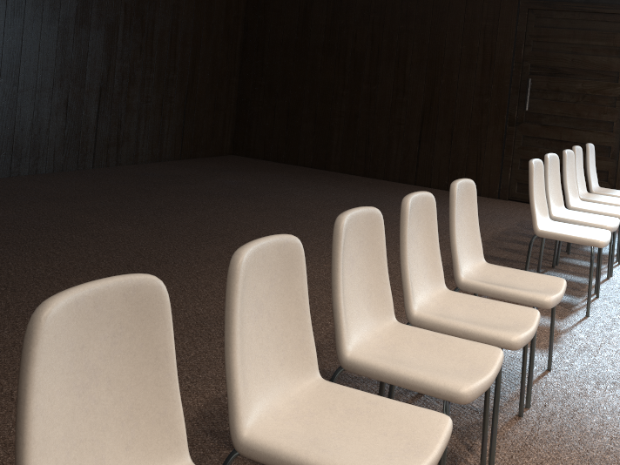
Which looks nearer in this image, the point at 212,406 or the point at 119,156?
the point at 212,406

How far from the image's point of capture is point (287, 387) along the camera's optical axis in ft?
7.28

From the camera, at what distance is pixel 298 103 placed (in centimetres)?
1024

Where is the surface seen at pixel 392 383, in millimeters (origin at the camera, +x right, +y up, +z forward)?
(255, -454, 2447)

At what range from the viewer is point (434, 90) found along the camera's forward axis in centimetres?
927

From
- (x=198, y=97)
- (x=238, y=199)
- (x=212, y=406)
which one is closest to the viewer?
(x=212, y=406)

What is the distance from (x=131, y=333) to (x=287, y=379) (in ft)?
2.09

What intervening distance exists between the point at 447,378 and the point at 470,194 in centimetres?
155

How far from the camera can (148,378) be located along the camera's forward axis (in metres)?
1.76

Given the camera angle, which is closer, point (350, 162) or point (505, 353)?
point (505, 353)

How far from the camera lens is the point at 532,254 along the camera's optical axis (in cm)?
634

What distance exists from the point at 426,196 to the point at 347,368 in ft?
3.17

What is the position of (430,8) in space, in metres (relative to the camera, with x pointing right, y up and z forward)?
(1.49, 2.76, 9.12)

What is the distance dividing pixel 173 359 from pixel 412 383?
0.89 metres

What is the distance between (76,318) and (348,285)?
1238 millimetres

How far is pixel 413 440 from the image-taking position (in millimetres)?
2045

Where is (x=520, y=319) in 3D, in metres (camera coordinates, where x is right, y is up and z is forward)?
(0.83, -0.34, 3.08)

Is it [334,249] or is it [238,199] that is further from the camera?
[238,199]

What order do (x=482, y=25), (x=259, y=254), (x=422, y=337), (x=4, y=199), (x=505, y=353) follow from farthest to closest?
(x=482, y=25) → (x=4, y=199) → (x=505, y=353) → (x=422, y=337) → (x=259, y=254)

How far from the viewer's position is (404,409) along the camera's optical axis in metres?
2.18

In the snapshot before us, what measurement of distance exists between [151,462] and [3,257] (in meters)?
3.59

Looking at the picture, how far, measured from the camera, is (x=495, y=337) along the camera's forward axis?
112 inches

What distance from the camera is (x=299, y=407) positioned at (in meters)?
2.18
